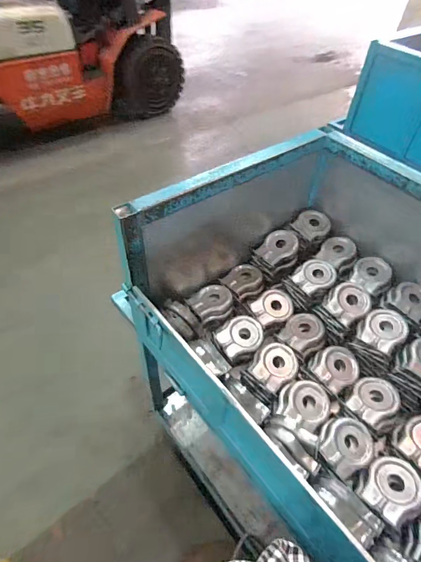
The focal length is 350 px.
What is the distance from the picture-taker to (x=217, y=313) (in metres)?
0.903

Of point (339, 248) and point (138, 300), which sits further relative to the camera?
point (339, 248)

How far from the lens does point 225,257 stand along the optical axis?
3.410 ft

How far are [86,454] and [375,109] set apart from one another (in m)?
2.146

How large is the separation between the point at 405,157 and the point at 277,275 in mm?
1112

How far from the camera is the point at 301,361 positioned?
864 millimetres

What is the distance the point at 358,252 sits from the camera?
102.9 cm

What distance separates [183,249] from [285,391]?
16.37 inches

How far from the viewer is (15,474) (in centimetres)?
163.5

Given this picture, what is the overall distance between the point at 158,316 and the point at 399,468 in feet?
1.886

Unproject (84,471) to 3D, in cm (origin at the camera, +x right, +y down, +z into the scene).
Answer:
(-60.1, 90.7, 169.1)

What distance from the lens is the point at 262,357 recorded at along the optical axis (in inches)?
33.86

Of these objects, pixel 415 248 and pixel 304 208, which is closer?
pixel 415 248

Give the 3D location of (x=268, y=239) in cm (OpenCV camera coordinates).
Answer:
(17.2, -12.1, 104.2)

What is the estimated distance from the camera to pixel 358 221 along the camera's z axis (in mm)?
1026

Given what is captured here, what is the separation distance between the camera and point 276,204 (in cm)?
106.4

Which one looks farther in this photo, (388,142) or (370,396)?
(388,142)

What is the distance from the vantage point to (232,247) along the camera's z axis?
1042 millimetres

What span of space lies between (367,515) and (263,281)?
583 mm

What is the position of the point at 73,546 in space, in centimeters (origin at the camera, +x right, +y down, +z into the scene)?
(-43.2, 84.1, 112.4)

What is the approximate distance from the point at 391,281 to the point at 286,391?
42.2 cm

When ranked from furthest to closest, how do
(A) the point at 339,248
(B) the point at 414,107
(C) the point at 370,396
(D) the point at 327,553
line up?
(B) the point at 414,107, (A) the point at 339,248, (C) the point at 370,396, (D) the point at 327,553

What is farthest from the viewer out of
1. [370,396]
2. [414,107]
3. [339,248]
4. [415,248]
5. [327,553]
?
[414,107]
